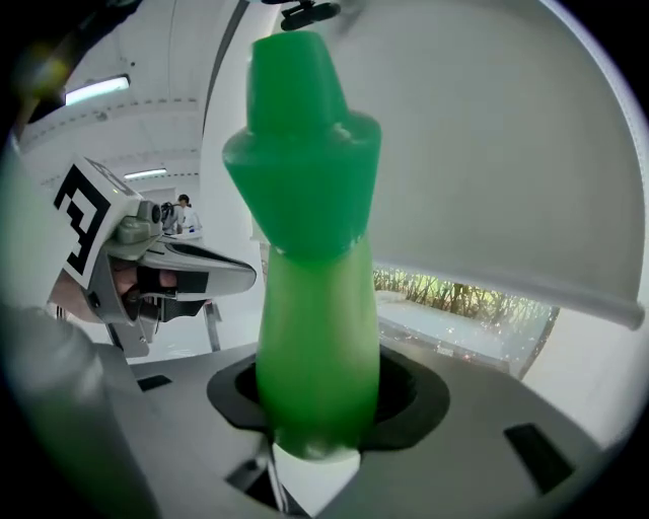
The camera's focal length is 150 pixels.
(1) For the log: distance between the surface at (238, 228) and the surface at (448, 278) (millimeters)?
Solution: Approximately 655 mm.
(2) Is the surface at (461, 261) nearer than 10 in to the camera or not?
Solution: Yes.
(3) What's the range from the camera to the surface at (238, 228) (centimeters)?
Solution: Approximately 56 cm.
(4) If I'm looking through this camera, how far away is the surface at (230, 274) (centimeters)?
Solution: Approximately 12 cm.
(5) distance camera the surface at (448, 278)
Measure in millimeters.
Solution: Approximately 119 mm.
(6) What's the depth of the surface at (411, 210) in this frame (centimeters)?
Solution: Approximately 14 cm.
